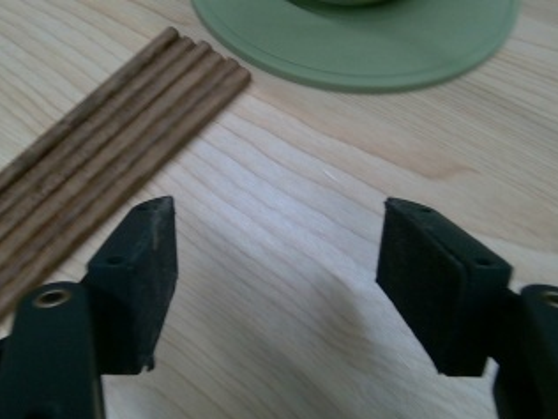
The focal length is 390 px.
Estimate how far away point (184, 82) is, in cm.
15.3
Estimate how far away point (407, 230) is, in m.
0.09
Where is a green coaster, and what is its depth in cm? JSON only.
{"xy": [396, 45], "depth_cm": 16.3}
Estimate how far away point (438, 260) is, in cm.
7.5
